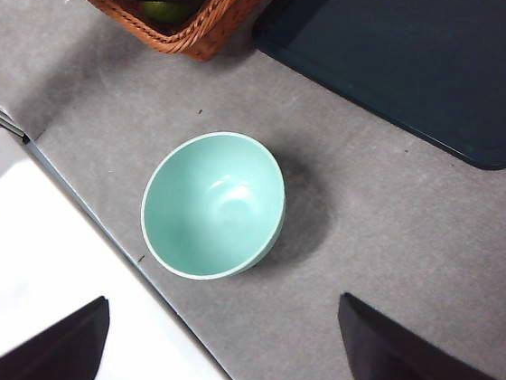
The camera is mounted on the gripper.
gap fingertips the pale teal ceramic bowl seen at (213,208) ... 249 millimetres
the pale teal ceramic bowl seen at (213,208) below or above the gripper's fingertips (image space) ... above
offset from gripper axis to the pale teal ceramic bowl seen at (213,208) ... left by 10 millimetres, then down by 61 millimetres
